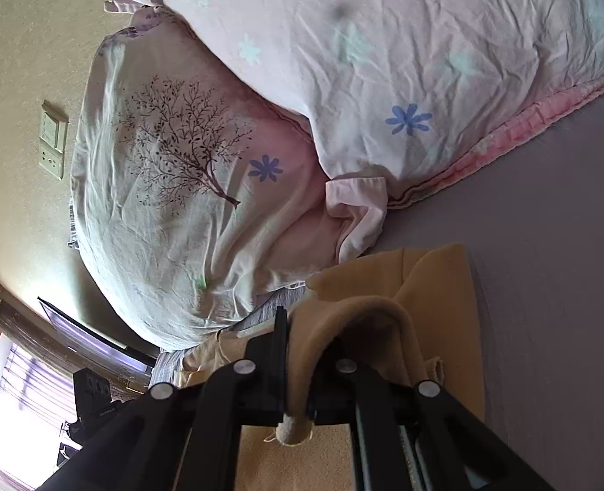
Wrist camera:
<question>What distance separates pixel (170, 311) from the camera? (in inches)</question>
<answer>11.8 in</answer>
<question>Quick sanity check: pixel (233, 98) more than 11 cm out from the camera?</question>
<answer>yes</answer>
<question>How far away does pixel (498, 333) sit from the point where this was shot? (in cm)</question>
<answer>9.7 cm</answer>
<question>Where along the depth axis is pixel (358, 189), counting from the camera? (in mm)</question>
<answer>181 mm</answer>
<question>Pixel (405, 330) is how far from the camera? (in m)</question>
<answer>0.097 m</answer>
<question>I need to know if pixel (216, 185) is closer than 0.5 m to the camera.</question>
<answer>yes</answer>
